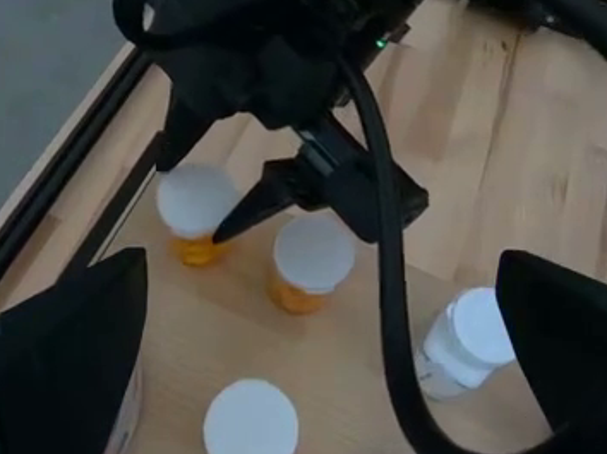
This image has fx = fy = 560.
<question>What is the distance that the fingertips are from the cap at (251, 424)?
Options: 17.9 cm | 8.5 cm</question>
<answer>17.9 cm</answer>
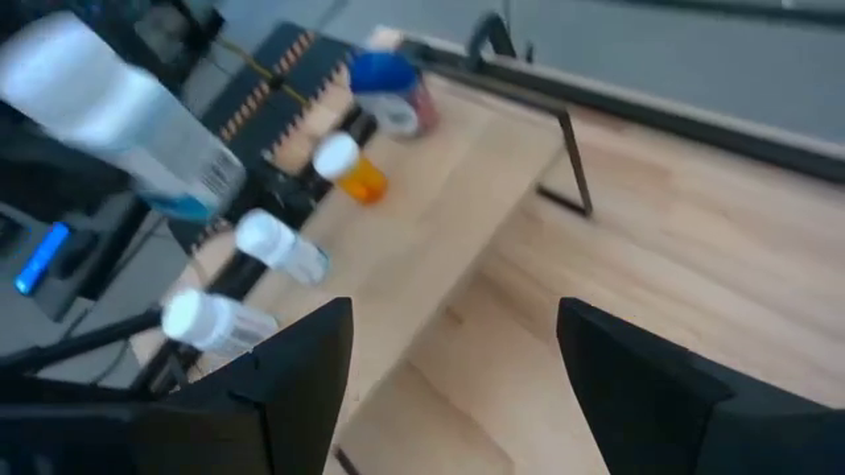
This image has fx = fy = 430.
<question>What is the distance that the fingertips are from the bottle at (268, 239)?
Options: 6.6 cm | 30.0 cm | 10.9 cm | 18.1 cm</question>
<answer>30.0 cm</answer>
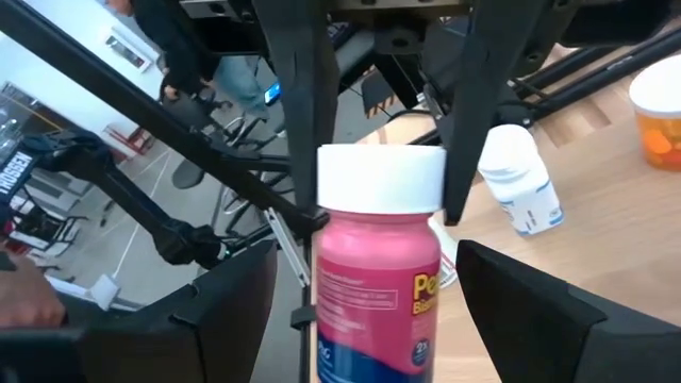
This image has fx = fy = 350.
<question>What is the distance that the fingertips are from the white cap at (377, 179)?
Options: 11.5 cm | 5.9 cm | 3.1 cm | 22.4 cm</question>
<answer>3.1 cm</answer>
